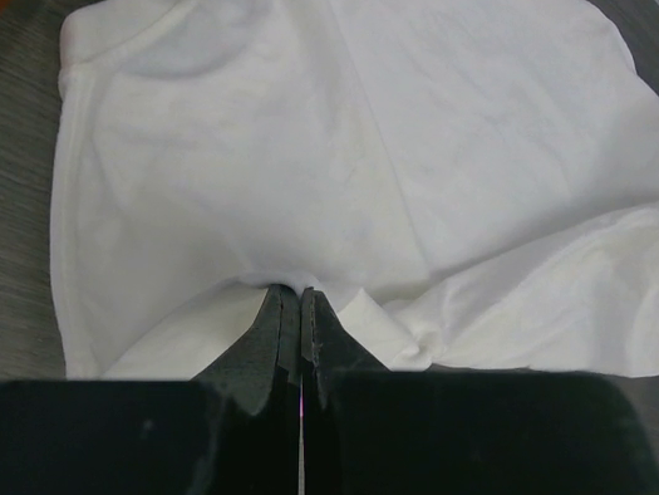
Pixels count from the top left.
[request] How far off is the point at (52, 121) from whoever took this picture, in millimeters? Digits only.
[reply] 237
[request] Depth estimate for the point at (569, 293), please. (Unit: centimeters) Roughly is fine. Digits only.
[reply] 43
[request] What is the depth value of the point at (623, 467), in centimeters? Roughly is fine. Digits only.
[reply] 3
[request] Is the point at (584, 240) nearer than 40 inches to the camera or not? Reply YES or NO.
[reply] YES
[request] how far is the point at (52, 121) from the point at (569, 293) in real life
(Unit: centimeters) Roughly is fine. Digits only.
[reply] 41
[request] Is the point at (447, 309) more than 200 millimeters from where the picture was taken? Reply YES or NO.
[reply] YES
